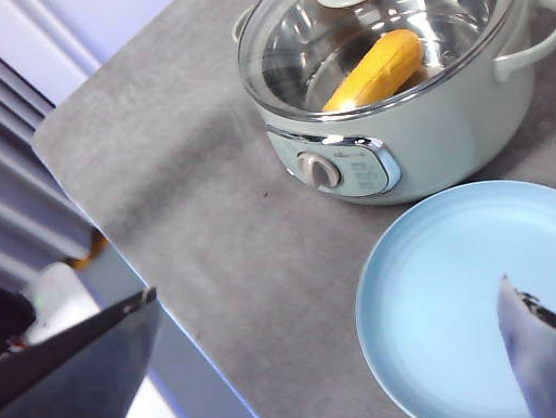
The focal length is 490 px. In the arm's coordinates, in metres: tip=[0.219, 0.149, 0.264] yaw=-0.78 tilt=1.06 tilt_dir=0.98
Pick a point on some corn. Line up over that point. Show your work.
Corn: pixel (395, 56)
Going straight down, the gripper lands: below the image
Gap right in the image ≈ 0.007 m
Gap up in the image ≈ 0.313 m
Image right, in the arm's axes = (cos(yaw), sin(yaw)) = (cos(-0.78), sin(-0.78)) = (0.711, -0.703)
Image up, in the arm's axes = (-sin(yaw), cos(yaw)) = (0.703, 0.711)
Move = gap right · image right + gap up · image up = 0.007 · (0.711, -0.703) + 0.313 · (0.703, 0.711) = (0.225, 0.218) m
New position = tip + move = (0.219, 0.149) + (0.225, 0.218) = (0.444, 0.367) m
Length of the move = √(0.225² + 0.218²) = 0.313 m
Already lined up (within 0.02 m)? 0.313 ≥ 0.02, so no
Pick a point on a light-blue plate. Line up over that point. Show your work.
Light-blue plate: pixel (426, 316)
Going straight down, the gripper lands: below the image
Gap right in the image ≈ -0.003 m
Gap up in the image ≈ 0.105 m
Image right, in the arm's axes = (cos(yaw), sin(yaw)) = (cos(-0.78), sin(-0.78)) = (0.711, -0.703)
Image up, in the arm's axes = (-sin(yaw), cos(yaw)) = (0.703, 0.711)
Move = gap right · image right + gap up · image up = -0.003 · (0.711, -0.703) + 0.105 · (0.703, 0.711) = (0.072, 0.077) m
New position = tip + move = (0.219, 0.149) + (0.072, 0.077) = (0.291, 0.226) m
Length of the move = √(0.072² + 0.077²) = 0.105 m
Already lined up (within 0.02 m)? 0.105 ≥ 0.02, so no
